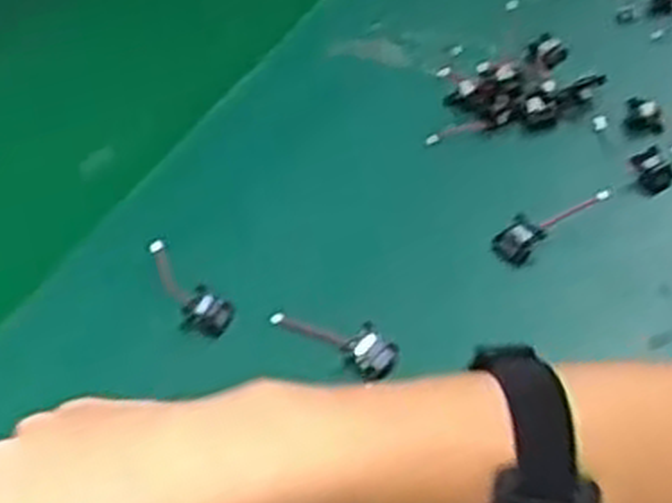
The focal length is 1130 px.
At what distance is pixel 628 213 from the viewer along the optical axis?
2.128 feet

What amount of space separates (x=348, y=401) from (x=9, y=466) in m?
0.11

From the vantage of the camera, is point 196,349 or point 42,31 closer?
point 196,349

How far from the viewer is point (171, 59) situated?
78.0 cm

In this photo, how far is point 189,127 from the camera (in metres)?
0.75

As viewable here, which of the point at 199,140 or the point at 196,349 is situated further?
the point at 199,140

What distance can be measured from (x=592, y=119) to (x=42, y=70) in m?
0.38

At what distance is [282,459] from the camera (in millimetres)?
351

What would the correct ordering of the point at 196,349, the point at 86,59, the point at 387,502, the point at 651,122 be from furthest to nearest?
the point at 86,59 → the point at 651,122 → the point at 196,349 → the point at 387,502

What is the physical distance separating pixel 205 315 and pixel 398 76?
0.23 m

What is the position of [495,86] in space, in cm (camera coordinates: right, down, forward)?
(9.9, -10.3, 70.7)

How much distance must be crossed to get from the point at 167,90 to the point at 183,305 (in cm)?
22.5

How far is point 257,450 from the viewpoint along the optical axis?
0.35m

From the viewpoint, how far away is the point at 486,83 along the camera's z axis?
705 mm

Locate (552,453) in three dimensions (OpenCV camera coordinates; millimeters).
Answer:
(69, 64, 361)

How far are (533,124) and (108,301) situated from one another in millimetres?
293

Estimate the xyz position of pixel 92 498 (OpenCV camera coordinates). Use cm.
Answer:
(-7.5, 7.6, 34.9)

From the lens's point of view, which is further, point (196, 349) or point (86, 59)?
point (86, 59)

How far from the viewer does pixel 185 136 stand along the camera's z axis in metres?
0.74

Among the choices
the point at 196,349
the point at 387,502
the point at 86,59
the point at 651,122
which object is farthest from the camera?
the point at 86,59

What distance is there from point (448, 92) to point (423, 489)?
0.39 meters

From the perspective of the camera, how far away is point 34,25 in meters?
0.82

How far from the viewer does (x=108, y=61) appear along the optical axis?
2.576 ft
